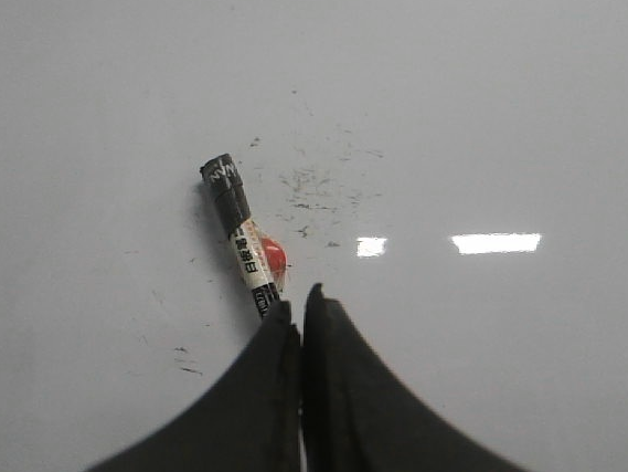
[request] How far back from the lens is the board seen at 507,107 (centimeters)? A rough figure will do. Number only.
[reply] 34
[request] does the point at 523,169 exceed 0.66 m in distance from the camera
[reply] no
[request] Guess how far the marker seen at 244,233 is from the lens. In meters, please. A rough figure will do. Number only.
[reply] 0.31
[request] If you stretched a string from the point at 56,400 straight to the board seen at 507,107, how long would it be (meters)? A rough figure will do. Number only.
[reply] 0.33
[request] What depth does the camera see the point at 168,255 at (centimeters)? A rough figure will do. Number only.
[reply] 33
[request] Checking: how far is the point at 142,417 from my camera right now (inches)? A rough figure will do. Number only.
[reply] 13
